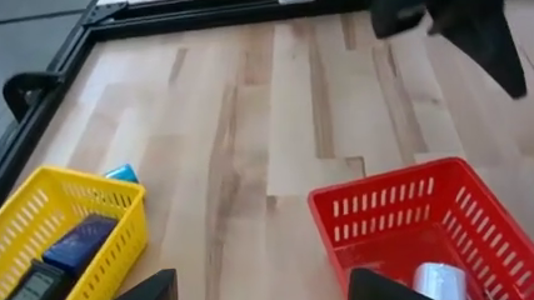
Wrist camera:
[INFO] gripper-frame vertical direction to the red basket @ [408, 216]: down
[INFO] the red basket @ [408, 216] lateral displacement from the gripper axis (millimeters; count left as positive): -121
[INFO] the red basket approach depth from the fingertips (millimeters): 183
